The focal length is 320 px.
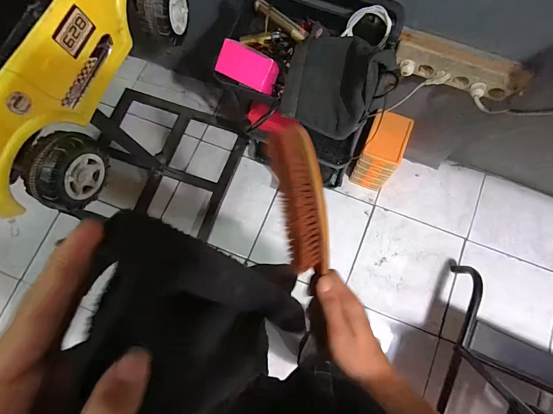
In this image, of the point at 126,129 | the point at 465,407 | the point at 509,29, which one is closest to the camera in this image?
the point at 509,29

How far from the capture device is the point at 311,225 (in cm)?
32.1

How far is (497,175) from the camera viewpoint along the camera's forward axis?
1.230 meters

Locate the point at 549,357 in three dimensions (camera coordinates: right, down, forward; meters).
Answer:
(0.978, 0.541, 1.060)

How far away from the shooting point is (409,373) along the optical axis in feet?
3.740

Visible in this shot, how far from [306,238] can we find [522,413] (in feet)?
2.346

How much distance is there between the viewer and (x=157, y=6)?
0.712 meters

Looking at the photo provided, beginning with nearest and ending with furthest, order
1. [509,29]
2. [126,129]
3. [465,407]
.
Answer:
1. [509,29]
2. [465,407]
3. [126,129]

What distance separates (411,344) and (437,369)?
0.113m

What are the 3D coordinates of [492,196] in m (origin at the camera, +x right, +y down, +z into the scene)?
(0.875, -0.041, 1.217)

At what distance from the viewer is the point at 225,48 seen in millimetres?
700

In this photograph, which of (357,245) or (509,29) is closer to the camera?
(509,29)

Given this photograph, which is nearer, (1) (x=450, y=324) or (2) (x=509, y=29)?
(2) (x=509, y=29)

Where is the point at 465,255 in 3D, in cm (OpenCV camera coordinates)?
(80.9, 20.7, 129.5)

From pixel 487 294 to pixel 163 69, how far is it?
170.5 cm

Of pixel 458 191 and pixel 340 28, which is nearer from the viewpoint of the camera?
pixel 340 28

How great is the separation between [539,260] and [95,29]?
157.0cm

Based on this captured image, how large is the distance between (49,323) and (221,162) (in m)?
1.241

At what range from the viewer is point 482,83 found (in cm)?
71.1

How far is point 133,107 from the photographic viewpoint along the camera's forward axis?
142.8cm

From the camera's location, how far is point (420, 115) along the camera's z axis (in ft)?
3.282

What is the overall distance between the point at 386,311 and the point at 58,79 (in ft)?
3.848

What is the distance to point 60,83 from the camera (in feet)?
1.977
